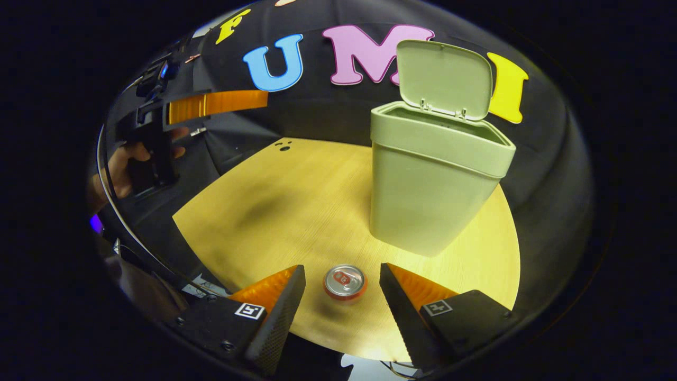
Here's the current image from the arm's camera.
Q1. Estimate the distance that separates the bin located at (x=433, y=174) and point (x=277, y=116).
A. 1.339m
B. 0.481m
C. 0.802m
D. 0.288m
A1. C

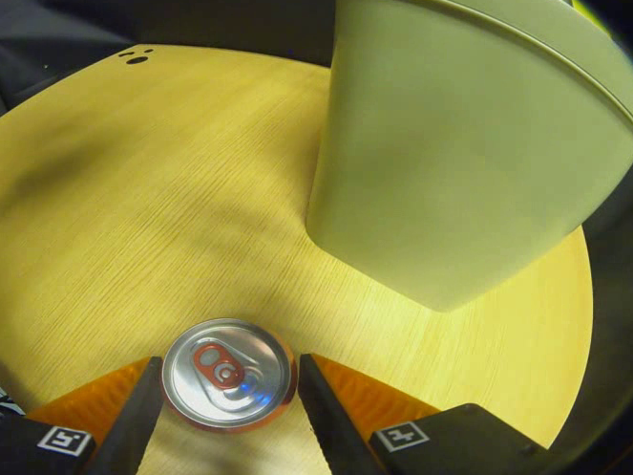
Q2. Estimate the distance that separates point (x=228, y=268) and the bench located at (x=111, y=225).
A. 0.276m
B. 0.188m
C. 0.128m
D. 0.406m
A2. C

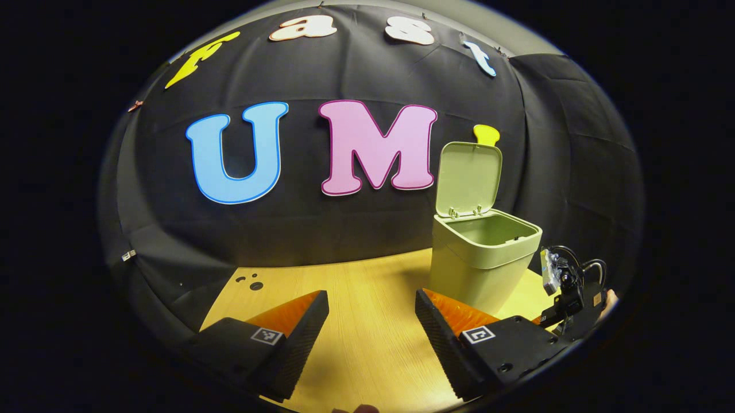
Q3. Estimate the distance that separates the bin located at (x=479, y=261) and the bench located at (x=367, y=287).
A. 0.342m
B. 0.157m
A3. A

